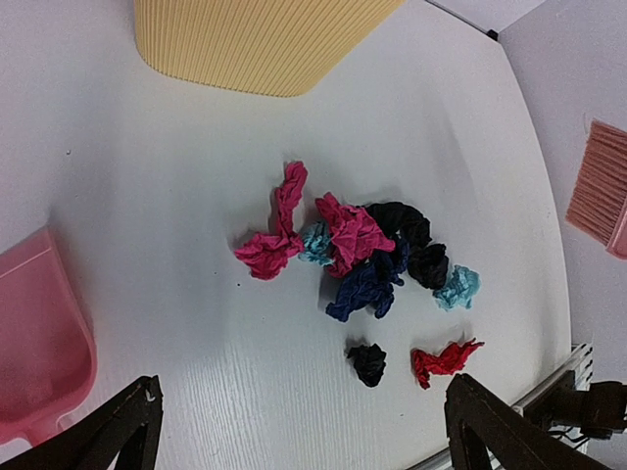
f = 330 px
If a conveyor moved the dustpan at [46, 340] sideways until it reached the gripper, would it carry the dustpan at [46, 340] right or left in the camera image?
right
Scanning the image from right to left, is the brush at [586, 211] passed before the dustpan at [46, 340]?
yes
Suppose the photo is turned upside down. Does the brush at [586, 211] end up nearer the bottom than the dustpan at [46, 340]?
yes
